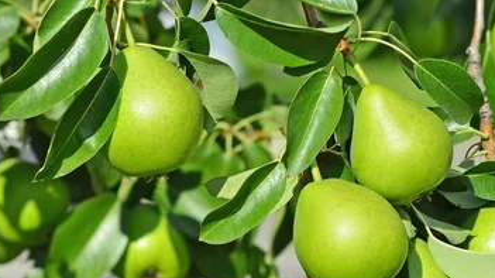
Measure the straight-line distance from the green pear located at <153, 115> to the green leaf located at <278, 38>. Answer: Somewhere around 94 mm.
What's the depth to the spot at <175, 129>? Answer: It's roughly 1117 mm from the lens.
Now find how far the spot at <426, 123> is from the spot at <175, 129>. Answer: Best guess: 156 mm.
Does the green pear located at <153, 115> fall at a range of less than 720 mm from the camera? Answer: no
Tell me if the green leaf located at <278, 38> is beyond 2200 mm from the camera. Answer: no
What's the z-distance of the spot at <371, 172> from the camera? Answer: About 1121 mm.
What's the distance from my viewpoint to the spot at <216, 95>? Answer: I'd estimate 1166 mm.
